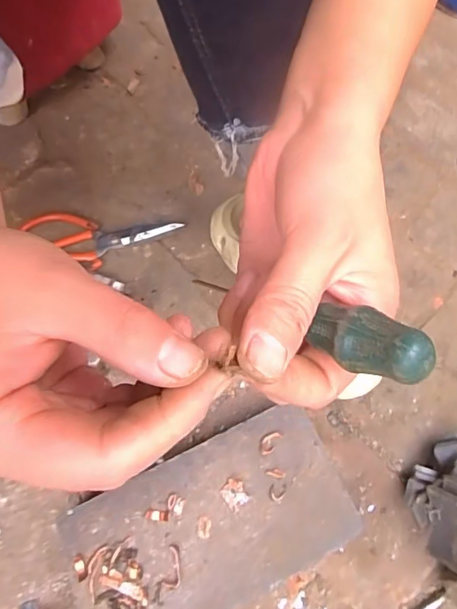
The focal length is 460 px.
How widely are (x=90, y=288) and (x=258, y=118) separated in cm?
24.3

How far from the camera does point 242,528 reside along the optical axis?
0.397 meters

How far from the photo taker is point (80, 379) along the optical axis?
197 mm

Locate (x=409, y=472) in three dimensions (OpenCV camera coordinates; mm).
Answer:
(176, 157, 475)

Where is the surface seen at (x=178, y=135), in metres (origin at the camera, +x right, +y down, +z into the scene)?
(-0.071, -0.241, 0.615)

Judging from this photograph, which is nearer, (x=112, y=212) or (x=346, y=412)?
(x=346, y=412)

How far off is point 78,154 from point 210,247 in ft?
0.743

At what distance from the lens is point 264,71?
310 mm

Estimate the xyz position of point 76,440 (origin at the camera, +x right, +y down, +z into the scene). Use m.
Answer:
(-0.045, 0.039, 0.147)

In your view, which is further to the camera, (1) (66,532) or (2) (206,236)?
(2) (206,236)

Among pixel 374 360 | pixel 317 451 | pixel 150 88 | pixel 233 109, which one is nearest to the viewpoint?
pixel 374 360

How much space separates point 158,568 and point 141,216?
36.3 centimetres

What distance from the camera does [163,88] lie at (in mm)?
649

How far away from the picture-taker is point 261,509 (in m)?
0.402

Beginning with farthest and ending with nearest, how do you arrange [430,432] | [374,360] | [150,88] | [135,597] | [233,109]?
[150,88]
[430,432]
[135,597]
[233,109]
[374,360]

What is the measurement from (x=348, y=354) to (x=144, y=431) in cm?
7.1

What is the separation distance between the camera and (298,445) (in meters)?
0.426

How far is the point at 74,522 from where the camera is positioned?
15.47 inches

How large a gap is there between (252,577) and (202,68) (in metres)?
0.378

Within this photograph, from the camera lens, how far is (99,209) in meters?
0.574

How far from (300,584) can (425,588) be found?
0.112 meters

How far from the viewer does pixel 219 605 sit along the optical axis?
37.7 centimetres

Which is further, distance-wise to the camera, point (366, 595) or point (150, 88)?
point (150, 88)
